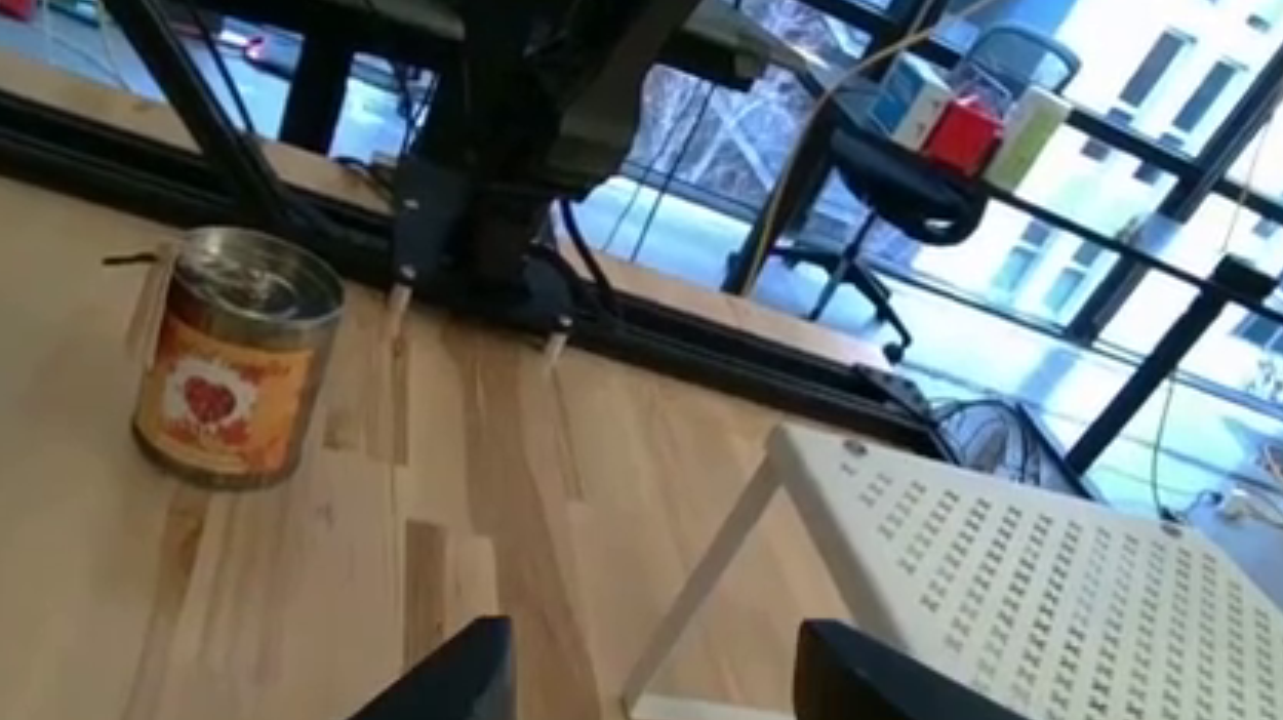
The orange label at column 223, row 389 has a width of 65 mm.
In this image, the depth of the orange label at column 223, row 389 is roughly 413 mm.
